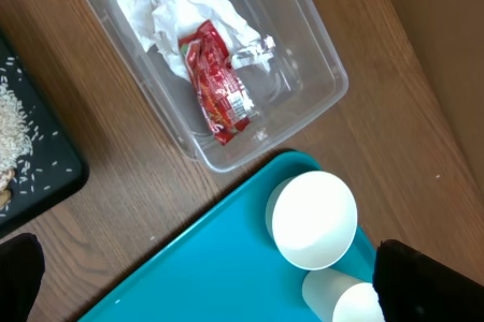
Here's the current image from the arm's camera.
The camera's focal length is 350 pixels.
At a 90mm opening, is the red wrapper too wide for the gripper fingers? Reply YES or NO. NO.
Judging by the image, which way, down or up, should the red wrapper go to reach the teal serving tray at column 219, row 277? down
